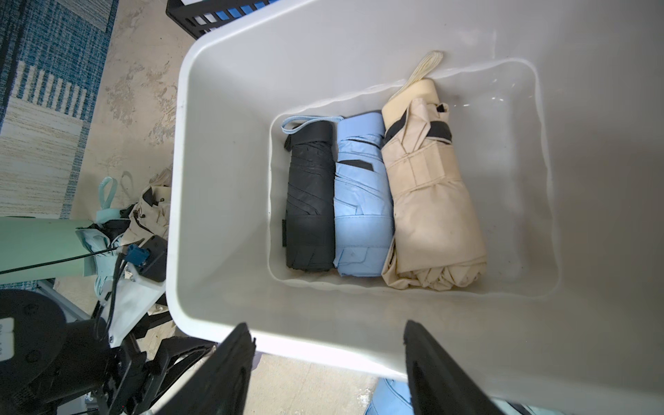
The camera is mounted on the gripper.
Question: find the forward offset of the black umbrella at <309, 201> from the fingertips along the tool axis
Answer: 17.0 cm ahead.

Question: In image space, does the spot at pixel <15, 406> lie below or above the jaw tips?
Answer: The spot at pixel <15, 406> appears below the jaw tips in the image.

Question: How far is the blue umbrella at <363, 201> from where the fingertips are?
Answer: 15.0 cm.

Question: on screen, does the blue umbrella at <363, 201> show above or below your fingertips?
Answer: The blue umbrella at <363, 201> appears above the fingertips in the photo.

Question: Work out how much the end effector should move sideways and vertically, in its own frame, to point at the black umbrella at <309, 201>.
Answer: Move the gripper 2.3 cm to the left and 2.3 cm down.

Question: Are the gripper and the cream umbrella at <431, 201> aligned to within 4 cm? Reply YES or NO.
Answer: NO

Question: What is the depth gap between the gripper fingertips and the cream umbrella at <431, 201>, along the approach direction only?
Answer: Approximately 11.5 cm.

